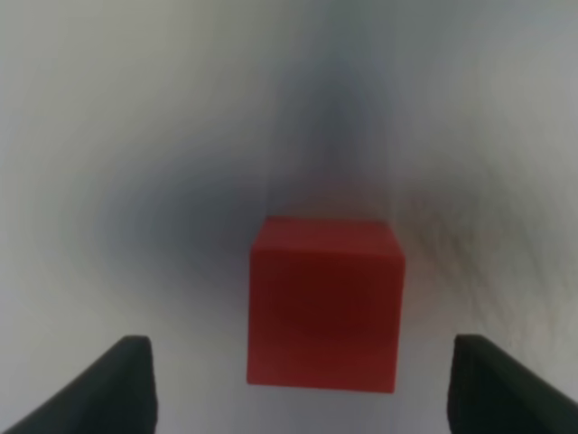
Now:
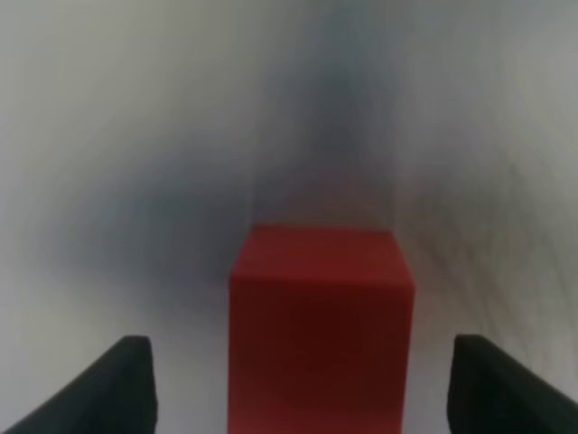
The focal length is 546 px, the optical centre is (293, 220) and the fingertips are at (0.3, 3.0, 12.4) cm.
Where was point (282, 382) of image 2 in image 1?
[293, 341]
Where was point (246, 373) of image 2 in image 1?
[263, 333]
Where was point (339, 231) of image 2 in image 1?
[341, 223]
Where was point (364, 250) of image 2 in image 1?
[363, 235]
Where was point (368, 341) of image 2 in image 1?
[366, 306]
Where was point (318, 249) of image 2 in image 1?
[324, 234]
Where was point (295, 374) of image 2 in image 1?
[305, 334]
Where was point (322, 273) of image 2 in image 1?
[328, 249]
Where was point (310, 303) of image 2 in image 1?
[318, 273]
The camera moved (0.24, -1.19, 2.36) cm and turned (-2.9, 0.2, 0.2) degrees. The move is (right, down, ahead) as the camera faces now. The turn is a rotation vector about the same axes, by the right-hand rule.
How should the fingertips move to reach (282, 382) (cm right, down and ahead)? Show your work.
Match in image 1: (293, 341)
Lens distortion: small
Without the rotation = (293, 341) rotated by (2.9, -0.2, -0.2) degrees = (291, 312)
Disparity in y = 312 - 382 = -70 px
Pixels from centre = 312 - 220 = 92 px
Depth = (focal length * move down - pixels from centre * move ahead) / disparity = (546 * (-1.19) - 92 * 2.36) / (-70) = (-649.74 - 217.12) / (-70) = -866.86 / (-70) = 12.4 cm
Right of the camera = (x - centre x) * depth / focal length = (282 - 293) * 12.4 / 546 = -0.2 cm
Down from the camera = (y - centre y) * depth / focal length = (382 - 220) * 12.4 / 546 = 3.7 cm
Offset = (right, down, depth) - fingertips = (-0.2, 3.7, 12.4) - (0.3, 3.0, 12.4) = (-0.5, 0.7, 0.0) cm
Would closing now pinch that exact spot? yes
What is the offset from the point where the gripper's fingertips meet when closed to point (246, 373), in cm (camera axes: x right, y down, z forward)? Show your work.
Match in image 1: (263, 333)
Lens distortion: small
Without the rotation = (263, 333) rotated by (2.9, -0.2, -0.2) degrees = (262, 305)
Disparity in y = 305 - 373 = -68 px
Pixels from centre = 305 - 220 = 85 px
Depth = (focal length * move down - pixels from centre * move ahead) / disparity = (546 * (-1.19) - 85 * 2.36) / (-68) = (-649.74 - 200.6) / (-68) = -850.34 / (-68) = 12.5 cm
Right of the camera = (x - centre x) * depth / focal length = (246 - 293) * 12.5 / 546 = -1.1 cm
Down from the camera = (y - centre y) * depth / focal length = (373 - 220) * 12.5 / 546 = 3.5 cm
Offset = (right, down, depth) - fingertips = (-1.1, 3.5, 12.5) - (0.3, 3.0, 12.4) = (-1.4, 0.5, 0.1) cm
Would closing now pinch that exact spot? yes
